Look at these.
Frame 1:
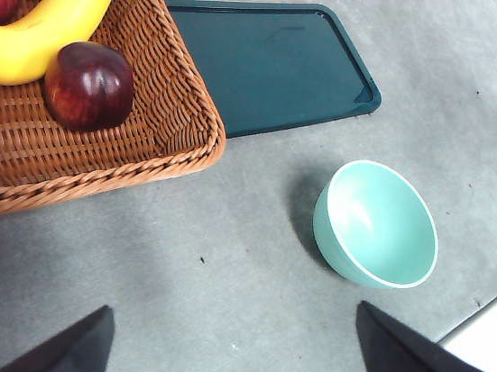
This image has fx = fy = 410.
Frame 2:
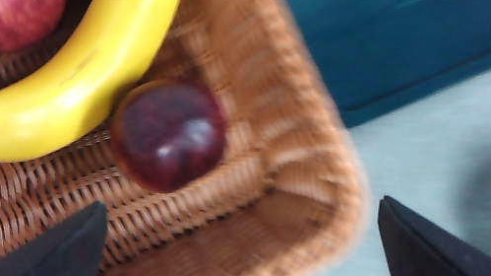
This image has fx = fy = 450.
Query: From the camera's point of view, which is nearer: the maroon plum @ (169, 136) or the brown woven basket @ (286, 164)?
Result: maroon plum
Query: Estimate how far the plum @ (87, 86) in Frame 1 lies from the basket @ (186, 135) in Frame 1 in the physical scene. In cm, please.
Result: 8.1
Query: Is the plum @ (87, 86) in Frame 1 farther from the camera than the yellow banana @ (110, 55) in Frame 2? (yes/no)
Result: Yes
